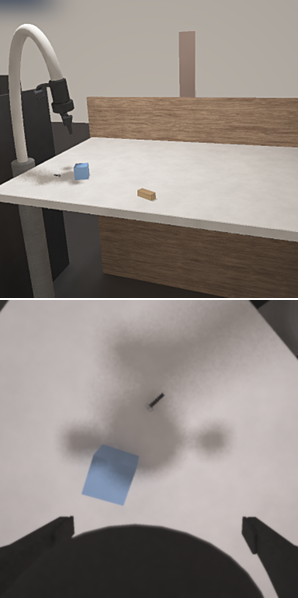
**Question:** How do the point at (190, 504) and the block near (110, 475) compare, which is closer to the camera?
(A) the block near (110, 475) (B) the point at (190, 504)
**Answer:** A

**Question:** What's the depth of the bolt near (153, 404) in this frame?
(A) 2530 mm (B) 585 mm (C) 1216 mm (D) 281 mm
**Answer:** D

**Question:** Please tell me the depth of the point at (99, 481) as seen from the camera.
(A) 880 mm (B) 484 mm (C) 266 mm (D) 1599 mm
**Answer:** C

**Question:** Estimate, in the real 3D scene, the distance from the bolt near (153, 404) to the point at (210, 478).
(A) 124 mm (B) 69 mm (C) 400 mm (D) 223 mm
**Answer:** A

